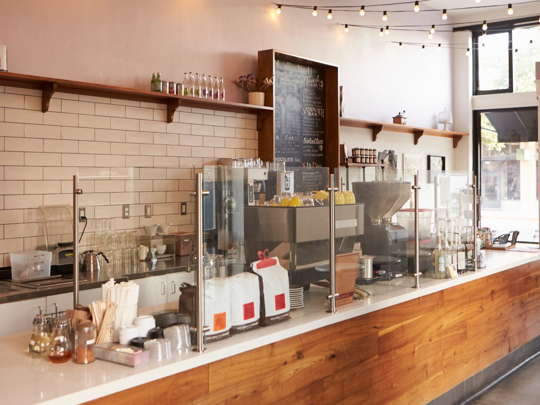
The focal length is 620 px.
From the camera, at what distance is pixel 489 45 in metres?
10.4

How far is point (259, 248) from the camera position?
3.04 meters

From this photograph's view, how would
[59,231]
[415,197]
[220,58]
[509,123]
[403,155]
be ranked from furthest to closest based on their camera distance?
[509,123] → [403,155] → [220,58] → [59,231] → [415,197]

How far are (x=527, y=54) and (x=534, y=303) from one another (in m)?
5.59

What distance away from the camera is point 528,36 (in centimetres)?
996

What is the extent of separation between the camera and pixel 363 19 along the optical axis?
8.47m

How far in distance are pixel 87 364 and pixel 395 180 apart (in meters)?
2.33

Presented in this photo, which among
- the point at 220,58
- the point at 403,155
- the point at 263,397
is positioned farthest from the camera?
the point at 403,155

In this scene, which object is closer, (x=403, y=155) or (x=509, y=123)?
(x=403, y=155)

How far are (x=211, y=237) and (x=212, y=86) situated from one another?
3614mm

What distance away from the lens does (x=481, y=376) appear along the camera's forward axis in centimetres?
494

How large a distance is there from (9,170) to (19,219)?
14.8 inches

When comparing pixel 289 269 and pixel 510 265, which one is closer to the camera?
pixel 289 269

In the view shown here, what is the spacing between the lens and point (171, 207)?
303 centimetres

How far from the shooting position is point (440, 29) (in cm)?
1019

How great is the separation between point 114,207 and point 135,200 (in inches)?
18.9

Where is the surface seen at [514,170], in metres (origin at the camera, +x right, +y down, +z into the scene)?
(4.06, -0.53, 10.15)

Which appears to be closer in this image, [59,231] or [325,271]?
[325,271]

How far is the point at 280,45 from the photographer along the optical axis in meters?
7.13

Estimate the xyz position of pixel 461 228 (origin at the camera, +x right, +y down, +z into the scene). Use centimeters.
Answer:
(150, 20, 482)

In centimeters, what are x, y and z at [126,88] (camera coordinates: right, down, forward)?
(-118, -95, 515)

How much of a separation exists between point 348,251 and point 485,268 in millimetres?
1945

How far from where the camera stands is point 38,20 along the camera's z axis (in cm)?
484
